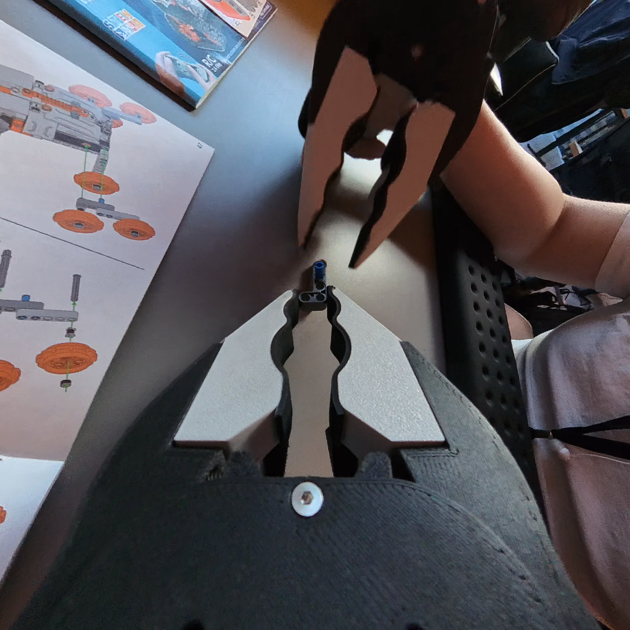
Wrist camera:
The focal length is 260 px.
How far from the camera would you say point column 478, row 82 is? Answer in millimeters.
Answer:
Seen from the camera, point column 478, row 82 lies at a depth of 146 mm.
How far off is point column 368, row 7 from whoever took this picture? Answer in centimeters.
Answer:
Point column 368, row 7 appears at a camera distance of 13.0 cm.
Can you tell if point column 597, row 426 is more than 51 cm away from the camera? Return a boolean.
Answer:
false
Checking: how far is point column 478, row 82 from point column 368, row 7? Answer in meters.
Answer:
A straight line from point column 478, row 82 to point column 368, row 7 would be 0.070 m long.
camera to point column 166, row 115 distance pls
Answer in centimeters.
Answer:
From where the picture was taken, point column 166, row 115 is about 16.4 cm away.
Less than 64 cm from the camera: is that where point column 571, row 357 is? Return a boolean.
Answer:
true
